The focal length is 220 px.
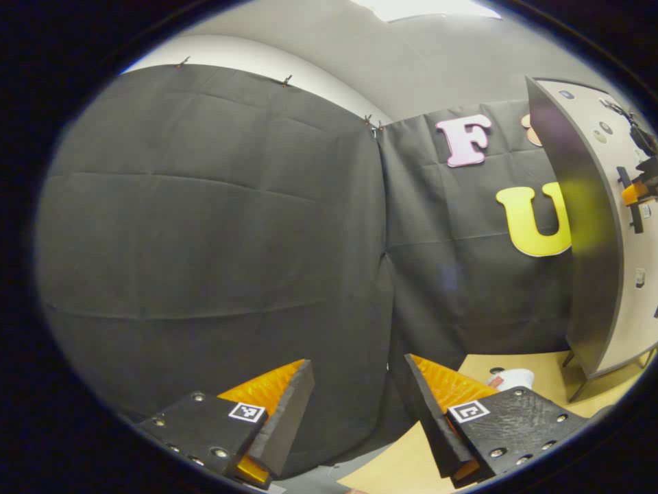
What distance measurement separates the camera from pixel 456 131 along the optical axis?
86.1cm

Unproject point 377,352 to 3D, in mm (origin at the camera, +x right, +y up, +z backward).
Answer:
(205, -543, -870)

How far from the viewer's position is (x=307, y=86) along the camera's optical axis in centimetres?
152.9

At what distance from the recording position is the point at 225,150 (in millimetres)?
610

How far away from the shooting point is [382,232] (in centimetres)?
107.0

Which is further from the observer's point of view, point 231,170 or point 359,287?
point 359,287

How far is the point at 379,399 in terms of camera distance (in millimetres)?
807

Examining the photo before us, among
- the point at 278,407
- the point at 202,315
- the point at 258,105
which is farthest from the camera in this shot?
the point at 258,105

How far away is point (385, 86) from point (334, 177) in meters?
2.284

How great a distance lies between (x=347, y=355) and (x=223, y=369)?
486mm

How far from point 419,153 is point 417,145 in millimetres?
69

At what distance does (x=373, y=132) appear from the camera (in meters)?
1.267

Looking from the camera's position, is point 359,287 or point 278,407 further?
point 359,287

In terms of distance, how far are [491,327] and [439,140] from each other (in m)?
1.075

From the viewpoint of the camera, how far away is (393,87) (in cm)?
195.4

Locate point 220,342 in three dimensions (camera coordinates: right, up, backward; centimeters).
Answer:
(-31.1, -29.2, -50.2)

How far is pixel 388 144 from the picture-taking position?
1.154 metres

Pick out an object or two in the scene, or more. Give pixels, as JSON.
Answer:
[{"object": "wooden table", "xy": [400, 460]}]
